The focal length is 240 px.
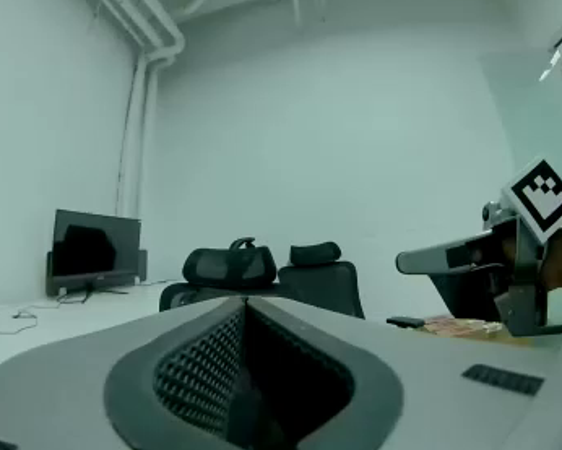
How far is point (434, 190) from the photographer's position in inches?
70.90

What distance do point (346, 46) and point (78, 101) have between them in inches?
93.95

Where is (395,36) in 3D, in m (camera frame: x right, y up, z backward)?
(1.198, 1.762, -1.882)

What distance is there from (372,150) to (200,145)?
1482 millimetres

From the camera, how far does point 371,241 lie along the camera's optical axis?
1.856 m

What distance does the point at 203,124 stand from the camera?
2.041m

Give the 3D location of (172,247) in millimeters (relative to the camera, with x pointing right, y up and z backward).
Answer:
(-911, -217, -1978)

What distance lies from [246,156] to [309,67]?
1055 mm

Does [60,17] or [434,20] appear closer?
[60,17]

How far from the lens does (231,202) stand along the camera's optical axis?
1974mm

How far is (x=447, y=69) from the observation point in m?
1.792

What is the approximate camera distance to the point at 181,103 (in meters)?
2.076

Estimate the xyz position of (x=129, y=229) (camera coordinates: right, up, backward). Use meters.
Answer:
(-0.988, -0.063, -1.432)

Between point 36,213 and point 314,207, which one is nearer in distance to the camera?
point 36,213

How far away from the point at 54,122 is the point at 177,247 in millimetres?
1347

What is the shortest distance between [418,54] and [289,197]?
1835mm

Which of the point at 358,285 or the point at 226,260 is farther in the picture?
the point at 358,285

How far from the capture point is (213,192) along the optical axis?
1.989 m

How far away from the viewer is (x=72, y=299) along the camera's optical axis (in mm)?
1061

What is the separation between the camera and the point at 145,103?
1.942 meters

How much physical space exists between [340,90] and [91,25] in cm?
221.2
